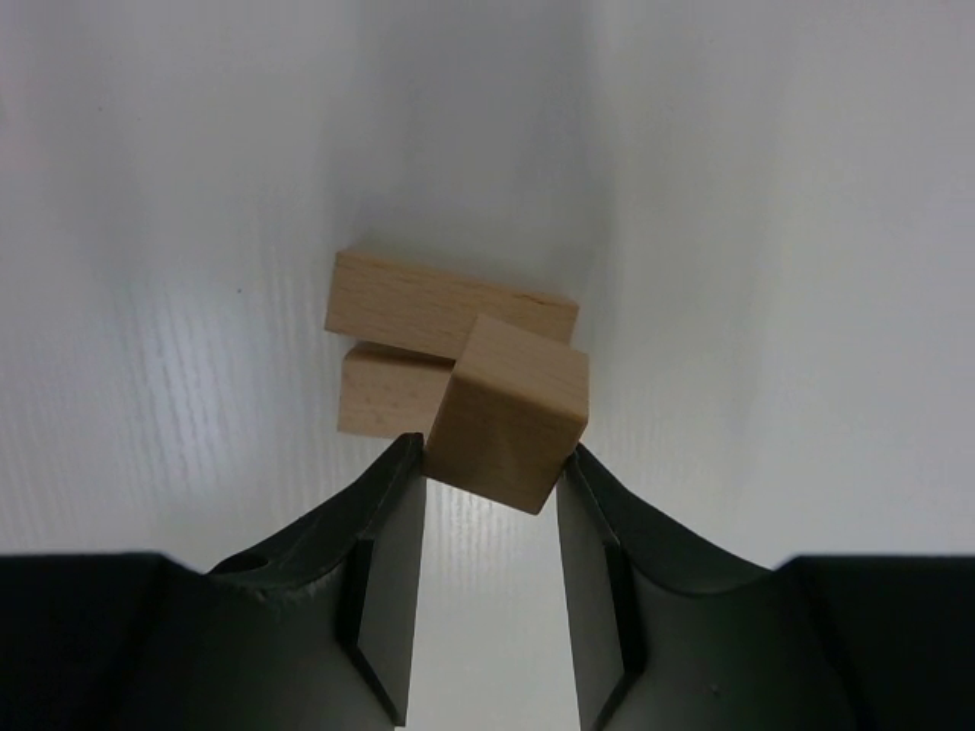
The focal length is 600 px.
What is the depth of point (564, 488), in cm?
12.7
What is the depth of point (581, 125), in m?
0.182
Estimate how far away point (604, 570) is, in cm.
8.0
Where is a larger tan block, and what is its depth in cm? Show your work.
Position in the image: (512, 414)
Opposite edges: (483, 495), (541, 339)
Size in the image = √((541 - 483)² + (495 - 339)²) = 166 px
True size ≈ 3.8 cm
Depth = focal length × true size / size in the image = 600 × 3.8 / 166 = 13.7 cm
